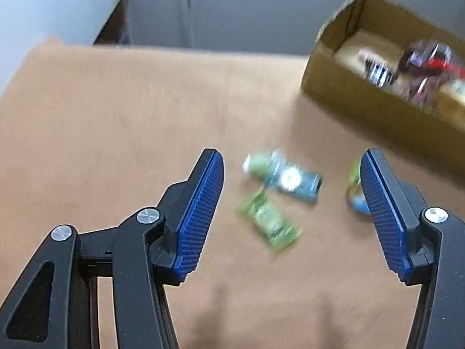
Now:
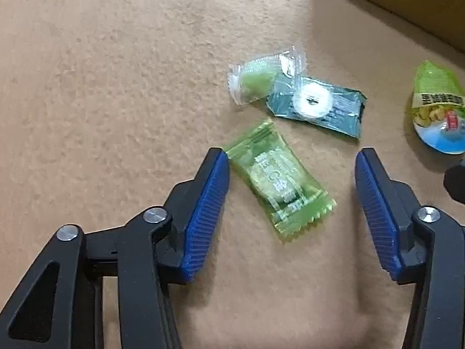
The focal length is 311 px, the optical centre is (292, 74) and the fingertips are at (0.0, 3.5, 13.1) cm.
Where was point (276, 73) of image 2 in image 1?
[270, 163]
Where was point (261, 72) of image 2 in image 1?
[261, 162]
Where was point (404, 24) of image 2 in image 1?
[362, 128]
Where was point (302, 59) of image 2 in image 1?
[286, 154]
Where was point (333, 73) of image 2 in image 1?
[304, 162]
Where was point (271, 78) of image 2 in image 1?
[266, 165]
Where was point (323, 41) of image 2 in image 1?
[300, 140]
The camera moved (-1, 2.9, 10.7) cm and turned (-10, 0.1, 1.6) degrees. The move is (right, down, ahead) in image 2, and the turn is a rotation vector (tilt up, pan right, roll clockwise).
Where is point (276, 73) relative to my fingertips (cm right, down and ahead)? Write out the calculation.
Match in image 1: (270, 163)
Lens distortion: too large to triangulate
Depth: about 13.9 cm
Right of the camera = (x - centre x) * depth / focal length = (276 - 292) * 13.9 / 311 = -0.7 cm
Down from the camera = (y - centre y) * depth / focal length = (73 - 74) * 13.9 / 311 = 0.0 cm
Offset = (right, down, depth) - fingertips = (-0.7, 0.0, 13.9) - (0.0, 3.5, 13.1) = (-0.7, -3.5, 0.8) cm
Would the fingertips close on that exact spot? no
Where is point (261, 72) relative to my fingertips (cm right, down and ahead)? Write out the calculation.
Match in image 1: (261, 162)
Lens distortion: too large to triangulate
Depth: about 13.7 cm
Right of the camera = (x - centre x) * depth / focal length = (261 - 292) * 13.7 / 311 = -1.4 cm
Down from the camera = (y - centre y) * depth / focal length = (72 - 74) * 13.7 / 311 = -0.1 cm
Offset = (right, down, depth) - fingertips = (-1.4, -0.1, 13.7) - (0.0, 3.5, 13.1) = (-1.4, -3.6, 0.6) cm
Would the fingertips close on that exact spot? no
